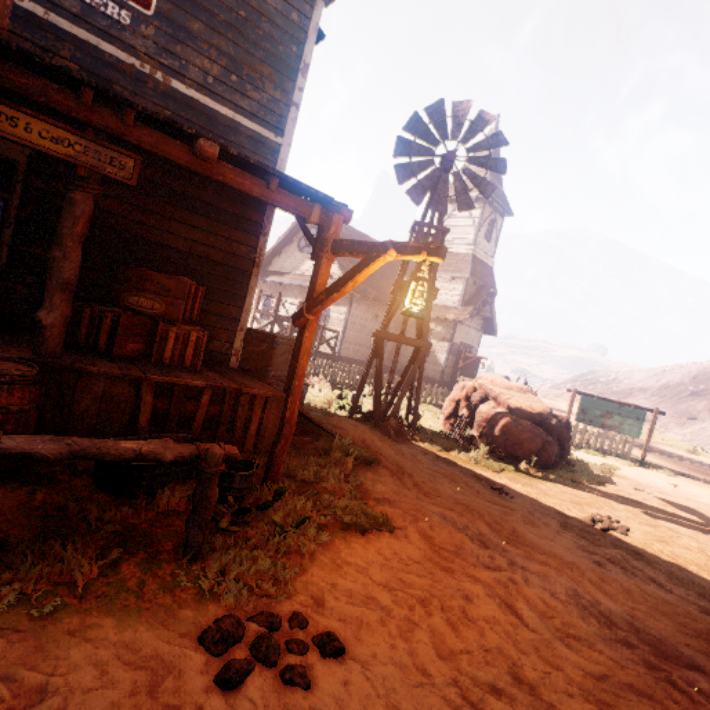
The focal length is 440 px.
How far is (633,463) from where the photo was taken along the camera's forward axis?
17.6m

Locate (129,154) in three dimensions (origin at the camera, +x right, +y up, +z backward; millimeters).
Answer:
(-2395, 2119, -4504)

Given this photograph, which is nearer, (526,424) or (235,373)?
(235,373)

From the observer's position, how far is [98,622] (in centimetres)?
250

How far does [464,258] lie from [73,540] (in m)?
29.3

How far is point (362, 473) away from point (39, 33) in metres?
7.39

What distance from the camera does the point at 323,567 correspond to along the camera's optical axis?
386 cm

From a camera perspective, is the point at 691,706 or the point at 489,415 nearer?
the point at 691,706

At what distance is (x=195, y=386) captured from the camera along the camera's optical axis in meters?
5.76

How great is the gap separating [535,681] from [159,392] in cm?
476

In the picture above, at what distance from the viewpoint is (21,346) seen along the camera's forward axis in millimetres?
4711

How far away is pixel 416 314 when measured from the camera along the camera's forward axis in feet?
14.0

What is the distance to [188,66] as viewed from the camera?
6499mm

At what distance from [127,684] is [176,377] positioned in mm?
3565

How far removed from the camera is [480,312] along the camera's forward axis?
30.3m

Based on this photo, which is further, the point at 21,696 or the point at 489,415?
the point at 489,415

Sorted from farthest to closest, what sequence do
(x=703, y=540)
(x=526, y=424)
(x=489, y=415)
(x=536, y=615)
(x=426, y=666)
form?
(x=489, y=415) > (x=526, y=424) > (x=703, y=540) > (x=536, y=615) > (x=426, y=666)

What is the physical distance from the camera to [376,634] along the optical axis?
315 cm

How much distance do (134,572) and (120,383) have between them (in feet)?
8.27

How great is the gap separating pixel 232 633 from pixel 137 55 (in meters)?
7.23

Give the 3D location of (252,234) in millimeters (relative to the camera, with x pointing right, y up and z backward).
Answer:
(-1818, 2100, -7578)

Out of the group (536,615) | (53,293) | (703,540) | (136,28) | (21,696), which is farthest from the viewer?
(703,540)

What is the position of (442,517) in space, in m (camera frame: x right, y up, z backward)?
(1.15, -2.19, -6.06)
